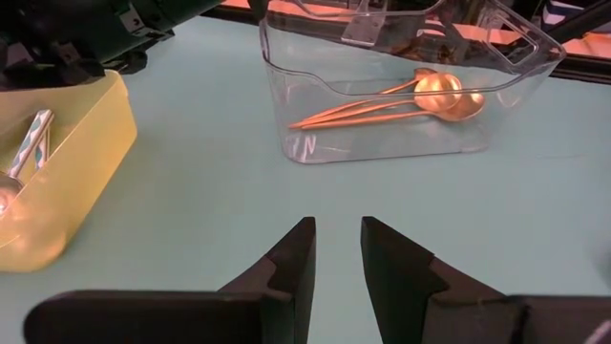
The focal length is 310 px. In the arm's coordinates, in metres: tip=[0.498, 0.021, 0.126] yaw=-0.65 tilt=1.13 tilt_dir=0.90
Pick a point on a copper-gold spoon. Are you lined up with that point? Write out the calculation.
Copper-gold spoon: at (468, 108)
Going straight down, the gripper lands at: (318, 341)
Error right in the picture ~ 0.162 m
Error up in the picture ~ 0.216 m
Picture right, in the arm's axes = (cos(yaw), sin(yaw)) = (cos(-0.65), sin(-0.65)) = (0.796, -0.605)
Picture up, in the arm's axes = (-sin(yaw), cos(yaw)) = (0.605, 0.796)
Move = error right * picture right + error up * picture up = 0.162 * (0.796, -0.605) + 0.216 * (0.605, 0.796) = (0.260, 0.074) m
New position = tip + move = (0.498, 0.021) + (0.260, 0.074) = (0.758, 0.095) m
Length of the move = sqrt(0.260**2 + 0.074**2) = 0.270 m
Lined up (within 0.02 m)? 0.270 >= 0.02, so no
